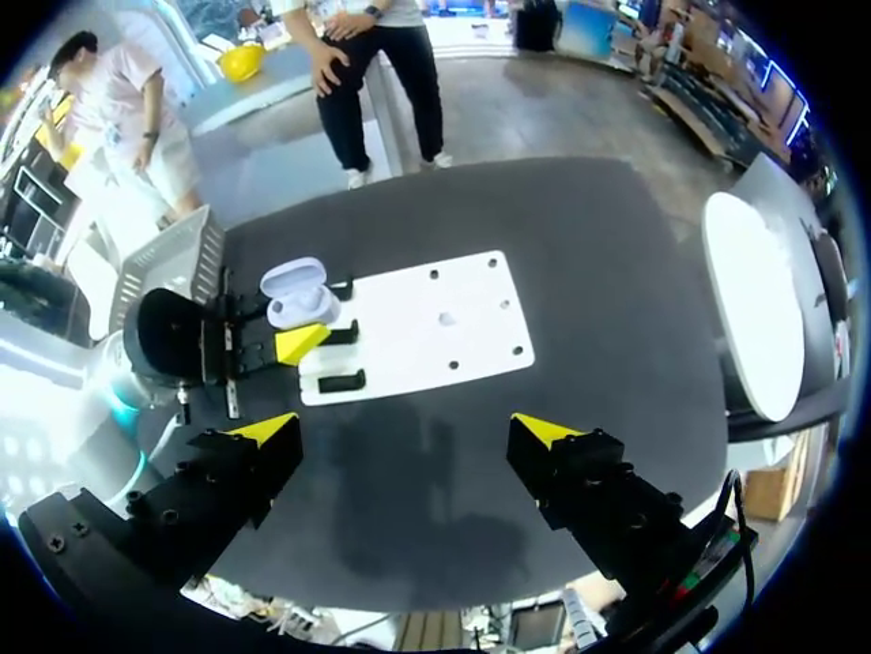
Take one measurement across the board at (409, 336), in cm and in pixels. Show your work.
Real size ≈ 15.9 cm
Opposite edges: (396, 270), (420, 389)
Size in the image = √((420 − 396)² + (389 − 270)²) = 121 px
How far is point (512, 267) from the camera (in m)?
0.374
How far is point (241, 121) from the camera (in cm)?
179.2
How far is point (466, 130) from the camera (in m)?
1.392
